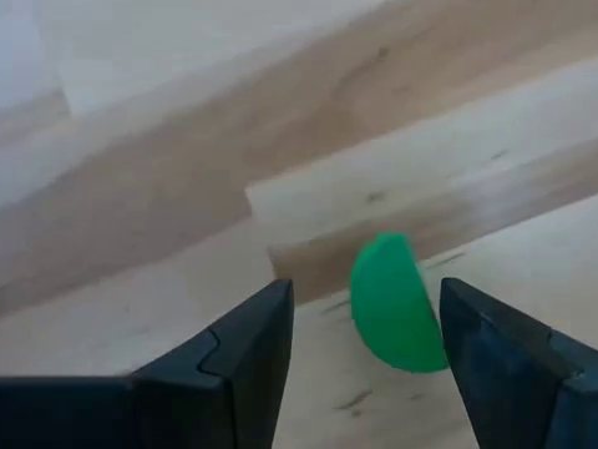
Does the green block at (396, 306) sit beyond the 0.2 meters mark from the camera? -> No
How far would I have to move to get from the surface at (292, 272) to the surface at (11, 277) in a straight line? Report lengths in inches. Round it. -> Around 4 inches
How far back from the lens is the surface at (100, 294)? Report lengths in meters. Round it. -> Around 0.15 meters
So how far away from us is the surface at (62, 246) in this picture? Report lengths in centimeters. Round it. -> Around 15 centimeters
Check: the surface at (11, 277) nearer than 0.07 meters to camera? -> No
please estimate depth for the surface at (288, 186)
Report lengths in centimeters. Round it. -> Around 14 centimeters
